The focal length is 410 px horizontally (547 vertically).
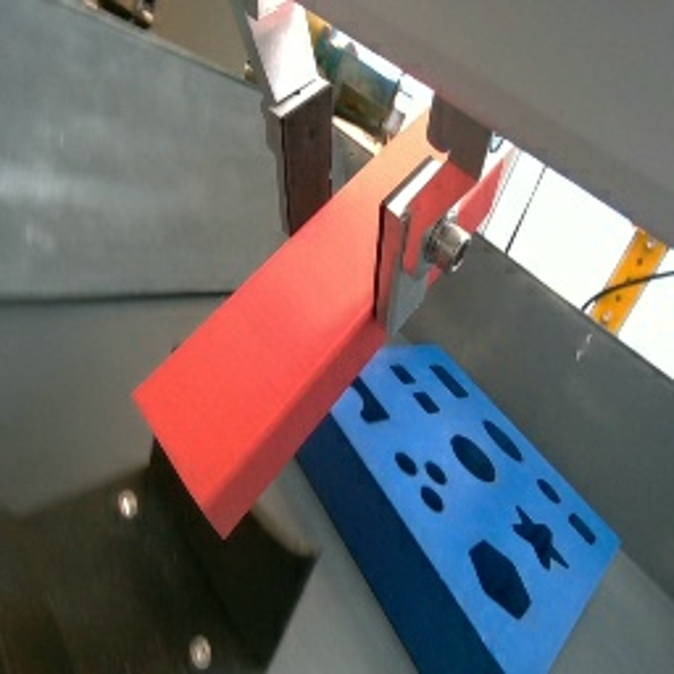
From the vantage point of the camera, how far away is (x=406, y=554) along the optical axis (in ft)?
0.846

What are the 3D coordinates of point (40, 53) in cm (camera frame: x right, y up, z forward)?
(-24.5, 18.0, 34.6)

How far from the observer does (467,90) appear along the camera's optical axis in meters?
0.067

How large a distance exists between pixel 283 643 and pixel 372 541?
7.8 cm

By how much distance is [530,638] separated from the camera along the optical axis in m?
0.238

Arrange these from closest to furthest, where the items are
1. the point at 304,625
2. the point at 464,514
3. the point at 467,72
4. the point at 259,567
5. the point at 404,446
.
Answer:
the point at 467,72 < the point at 259,567 < the point at 304,625 < the point at 464,514 < the point at 404,446

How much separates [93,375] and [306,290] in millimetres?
239

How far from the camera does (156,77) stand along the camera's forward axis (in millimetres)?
429

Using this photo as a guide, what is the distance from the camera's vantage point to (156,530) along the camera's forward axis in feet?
0.759

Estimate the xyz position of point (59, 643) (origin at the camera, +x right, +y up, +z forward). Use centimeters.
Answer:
(-11.6, -9.9, 17.5)

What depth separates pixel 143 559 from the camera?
217 mm

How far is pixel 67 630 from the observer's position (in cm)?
18.2

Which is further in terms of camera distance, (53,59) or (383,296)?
(53,59)

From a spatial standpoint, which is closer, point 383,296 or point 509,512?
point 383,296

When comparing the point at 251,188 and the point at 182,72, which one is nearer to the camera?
the point at 182,72

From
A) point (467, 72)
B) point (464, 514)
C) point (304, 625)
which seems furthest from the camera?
point (464, 514)

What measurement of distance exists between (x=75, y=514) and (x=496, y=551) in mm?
262

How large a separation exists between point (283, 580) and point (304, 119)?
0.150 meters

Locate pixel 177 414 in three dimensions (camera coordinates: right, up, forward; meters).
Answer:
(-0.042, -0.016, 0.114)

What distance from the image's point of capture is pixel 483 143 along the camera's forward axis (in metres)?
0.100

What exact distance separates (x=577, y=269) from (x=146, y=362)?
0.630 metres

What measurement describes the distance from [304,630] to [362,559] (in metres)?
0.061

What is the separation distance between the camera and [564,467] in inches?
19.45
